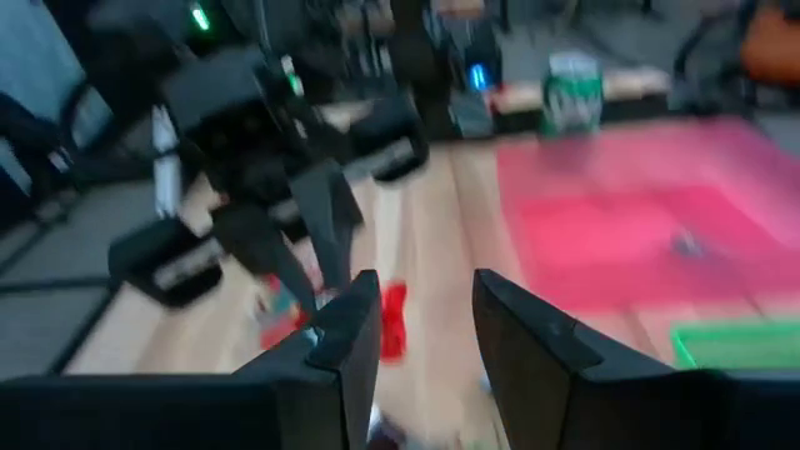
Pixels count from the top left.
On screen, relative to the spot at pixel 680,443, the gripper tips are higher.
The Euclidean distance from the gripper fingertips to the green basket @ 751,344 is 10.4 in.
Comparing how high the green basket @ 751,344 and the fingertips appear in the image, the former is lower.
